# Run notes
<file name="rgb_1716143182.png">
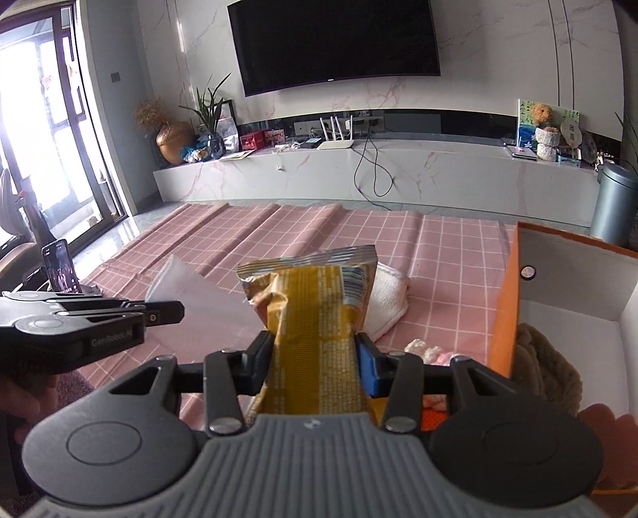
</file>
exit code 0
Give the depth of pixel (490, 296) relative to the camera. 37.1 cm
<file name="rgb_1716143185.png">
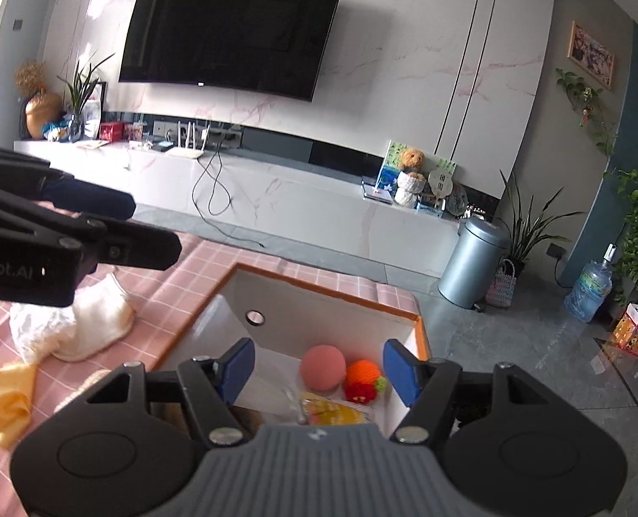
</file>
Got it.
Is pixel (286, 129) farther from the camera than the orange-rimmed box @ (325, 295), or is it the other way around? pixel (286, 129)
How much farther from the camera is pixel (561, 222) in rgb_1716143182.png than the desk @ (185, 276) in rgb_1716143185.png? 70.8 cm
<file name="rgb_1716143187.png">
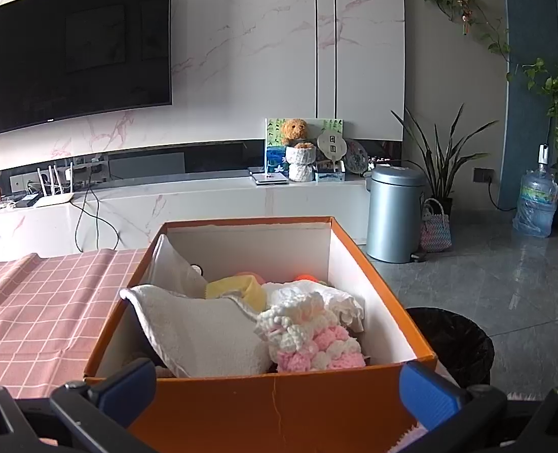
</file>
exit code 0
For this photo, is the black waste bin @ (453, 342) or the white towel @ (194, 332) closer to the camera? the white towel
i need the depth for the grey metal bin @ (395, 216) 161.1 cm
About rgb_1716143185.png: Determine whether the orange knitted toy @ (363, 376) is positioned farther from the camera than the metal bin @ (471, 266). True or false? false
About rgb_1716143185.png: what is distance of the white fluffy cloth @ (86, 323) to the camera 32.8 cm
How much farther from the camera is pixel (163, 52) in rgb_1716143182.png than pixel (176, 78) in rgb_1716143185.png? 36.0 cm
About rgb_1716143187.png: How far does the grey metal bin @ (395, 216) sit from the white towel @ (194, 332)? 145.6 cm
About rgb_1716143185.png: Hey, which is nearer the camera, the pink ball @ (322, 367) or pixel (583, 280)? the pink ball @ (322, 367)
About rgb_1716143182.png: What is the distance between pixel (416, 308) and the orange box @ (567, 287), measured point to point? 22.0 cm
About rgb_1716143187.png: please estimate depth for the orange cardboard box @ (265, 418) 20.5 cm
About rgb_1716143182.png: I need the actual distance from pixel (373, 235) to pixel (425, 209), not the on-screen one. 109.7 cm
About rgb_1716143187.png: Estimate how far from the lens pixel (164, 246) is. 37.5 cm
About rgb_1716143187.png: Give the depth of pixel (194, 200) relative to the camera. 166.8 cm
